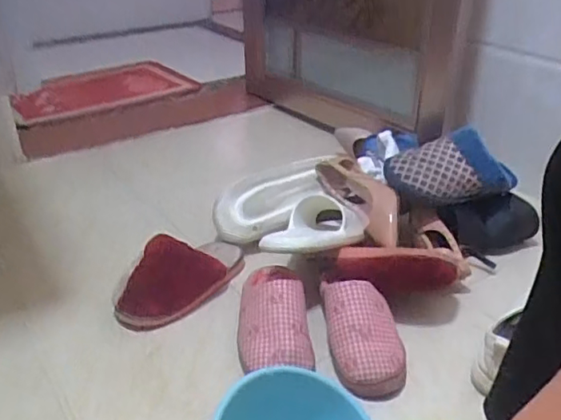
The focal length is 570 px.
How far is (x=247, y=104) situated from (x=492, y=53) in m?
0.960

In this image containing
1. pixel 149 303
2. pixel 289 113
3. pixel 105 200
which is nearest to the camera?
pixel 149 303

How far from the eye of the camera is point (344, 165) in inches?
41.22

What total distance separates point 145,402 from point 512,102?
2.949ft

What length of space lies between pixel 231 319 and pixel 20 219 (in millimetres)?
525

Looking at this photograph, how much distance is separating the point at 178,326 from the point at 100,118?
104.3 cm

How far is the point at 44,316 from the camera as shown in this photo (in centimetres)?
88.0

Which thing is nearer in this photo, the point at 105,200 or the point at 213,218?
the point at 213,218

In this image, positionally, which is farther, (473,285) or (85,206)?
(85,206)

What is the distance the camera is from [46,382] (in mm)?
769

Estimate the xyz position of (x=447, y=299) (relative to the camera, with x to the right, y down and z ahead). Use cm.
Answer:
(26.6, 14.4, 91.3)

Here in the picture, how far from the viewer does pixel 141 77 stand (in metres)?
1.901

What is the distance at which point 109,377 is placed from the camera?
2.571 ft

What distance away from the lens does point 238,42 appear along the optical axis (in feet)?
9.182

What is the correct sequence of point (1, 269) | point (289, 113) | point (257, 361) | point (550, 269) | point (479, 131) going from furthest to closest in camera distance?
point (289, 113) > point (479, 131) > point (1, 269) > point (257, 361) > point (550, 269)

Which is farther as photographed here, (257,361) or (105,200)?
(105,200)

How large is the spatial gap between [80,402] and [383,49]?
3.424ft

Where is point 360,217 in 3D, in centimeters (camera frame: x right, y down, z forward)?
(14.3, 1.4, 102.4)

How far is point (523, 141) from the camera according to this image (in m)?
1.177

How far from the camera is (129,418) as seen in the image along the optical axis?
0.726 metres

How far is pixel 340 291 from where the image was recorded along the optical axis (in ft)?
2.639

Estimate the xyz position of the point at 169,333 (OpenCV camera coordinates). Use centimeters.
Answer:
(-16.6, 18.6, 85.8)

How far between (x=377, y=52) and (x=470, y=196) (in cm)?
55.6
